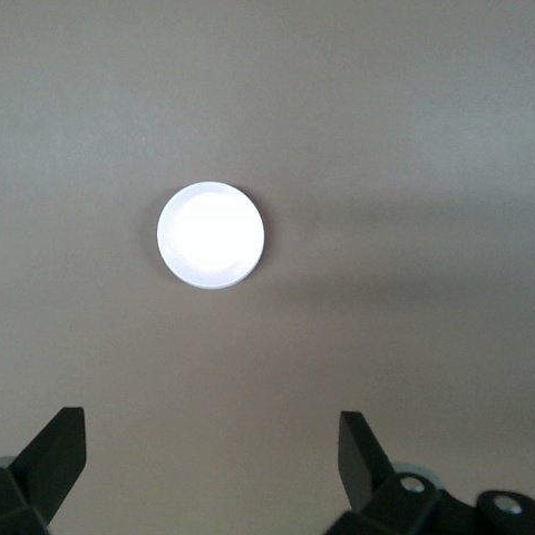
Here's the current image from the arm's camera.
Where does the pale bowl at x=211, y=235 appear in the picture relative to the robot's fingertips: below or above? The pale bowl at x=211, y=235 appears above the robot's fingertips in the picture.
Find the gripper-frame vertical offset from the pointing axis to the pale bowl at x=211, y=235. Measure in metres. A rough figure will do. To line the gripper up with the pale bowl at x=211, y=235 in its own frame, it must move 0.07 metres up.
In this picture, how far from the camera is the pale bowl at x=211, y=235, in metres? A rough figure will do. The pale bowl at x=211, y=235 has a depth from the camera of 0.52 metres.
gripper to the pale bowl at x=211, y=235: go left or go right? The pale bowl at x=211, y=235 lies to the gripper's left.
